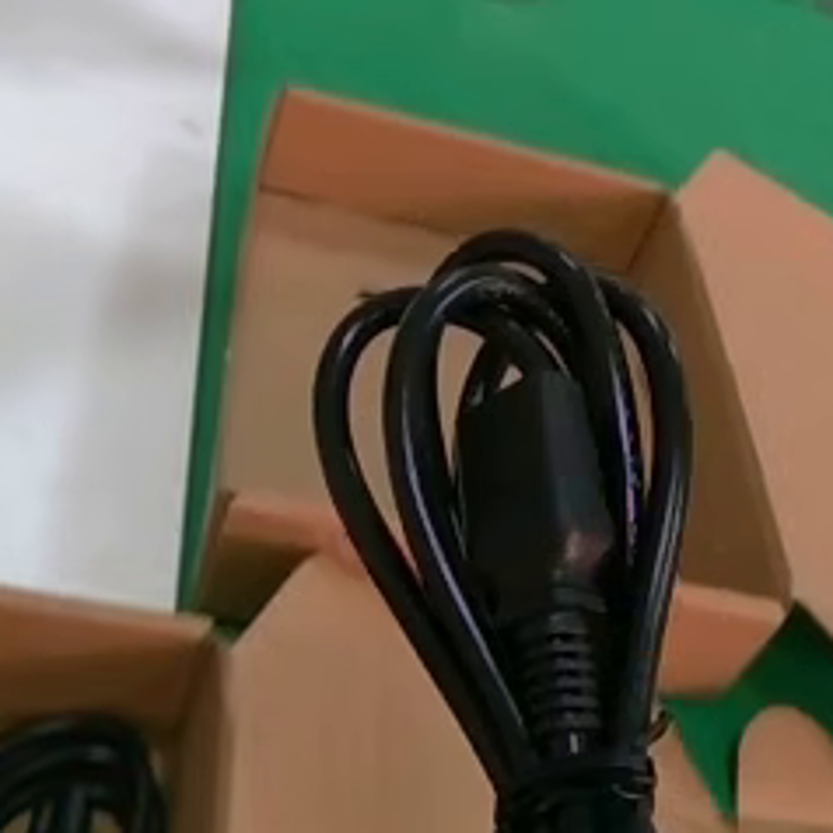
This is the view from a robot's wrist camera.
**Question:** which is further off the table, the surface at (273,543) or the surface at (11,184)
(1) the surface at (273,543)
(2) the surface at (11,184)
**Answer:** (1) the surface at (273,543)

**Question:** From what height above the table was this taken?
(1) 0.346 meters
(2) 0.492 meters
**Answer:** (1) 0.346 meters

